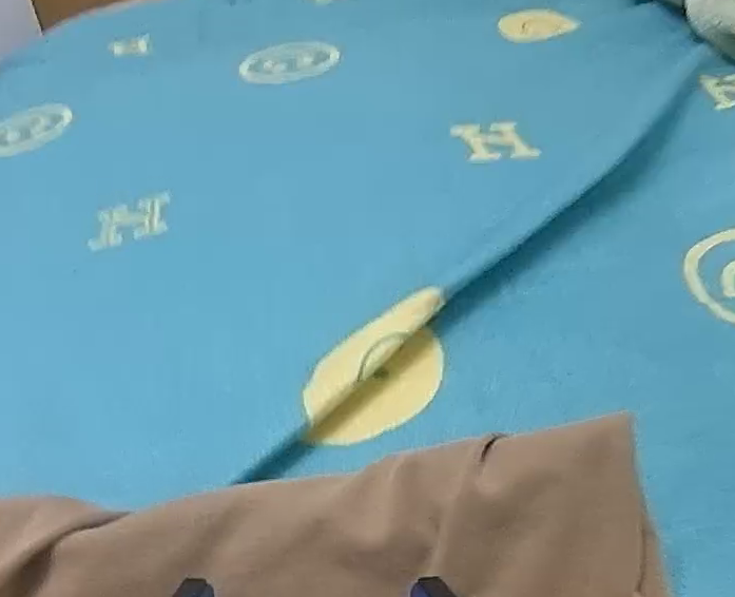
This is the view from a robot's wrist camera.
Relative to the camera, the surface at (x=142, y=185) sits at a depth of 17 in.
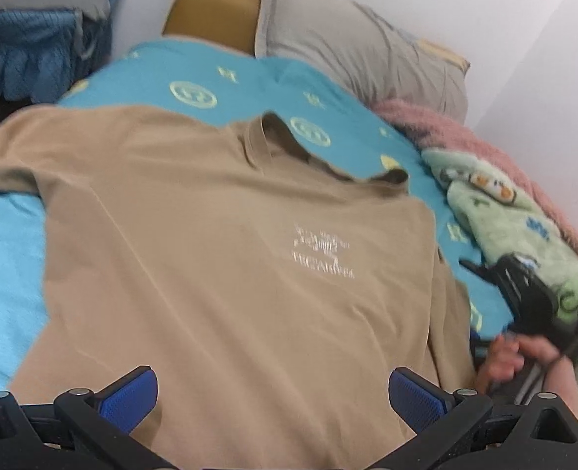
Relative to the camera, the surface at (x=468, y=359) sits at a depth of 13 in.
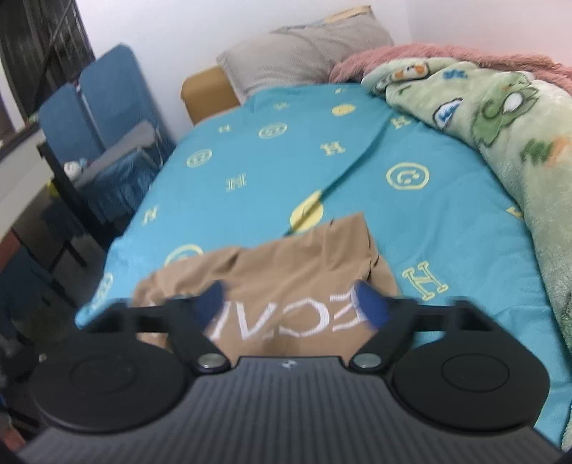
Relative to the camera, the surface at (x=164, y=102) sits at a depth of 43 in.
